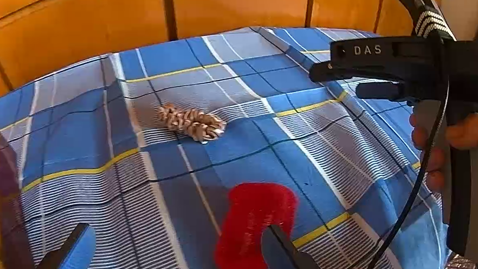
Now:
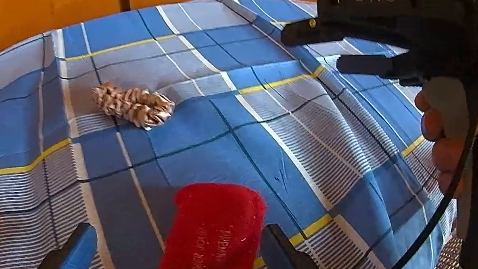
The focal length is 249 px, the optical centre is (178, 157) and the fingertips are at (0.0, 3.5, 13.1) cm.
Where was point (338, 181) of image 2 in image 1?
[355, 187]
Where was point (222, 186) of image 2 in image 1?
[265, 184]
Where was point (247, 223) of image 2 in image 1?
[284, 212]
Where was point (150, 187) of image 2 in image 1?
[208, 187]
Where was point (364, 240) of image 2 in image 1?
[376, 233]
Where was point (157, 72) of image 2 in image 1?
[208, 96]
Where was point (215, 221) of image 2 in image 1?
[260, 210]
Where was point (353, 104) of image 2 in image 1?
[371, 124]
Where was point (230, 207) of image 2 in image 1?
[271, 201]
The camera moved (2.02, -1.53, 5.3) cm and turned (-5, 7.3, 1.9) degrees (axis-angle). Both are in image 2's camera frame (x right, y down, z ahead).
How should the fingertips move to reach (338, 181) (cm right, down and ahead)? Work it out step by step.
Match in image 1: (355, 187)
Lens distortion: too large to triangulate
Depth ≈ 18.0 cm
Right of the camera ≈ 13.7 cm
Down from the camera ≈ 2.1 cm
From the fingertips = (right, down, depth) − fingertips = (13.7, 2.1, 18.0) − (0.0, 3.5, 13.1) = (13.7, -1.4, 4.9) cm
Would closing now pinch that exact spot? no
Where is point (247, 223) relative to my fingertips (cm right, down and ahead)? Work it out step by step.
Match in image 1: (284, 212)
Lens distortion: large, but it has little effect on this depth
With the camera's turn undone = (284, 212) rotated by (5, -7.3, -1.9) degrees = (248, 185)
Shift in y = 185 − 223 = -38 px
Pixels from centre = 185 − 157 = 28 px
Depth = (focal length × move down − pixels from centre × move ahead) ÷ shift = (249 × (-1.53) − 28 × 5.3) ÷ (-38) = (-380.97 − 148.4) ÷ (-38) = -529.37 ÷ (-38) = 13.9 cm
Right of the camera ≈ 4.1 cm
Down from the camera ≈ 3.9 cm
From the fingertips = (right, down, depth) − fingertips = (4.1, 3.9, 13.9) − (0.0, 3.5, 13.1) = (4.1, 0.4, 0.8) cm
Would closing now pinch that exact spot? maybe
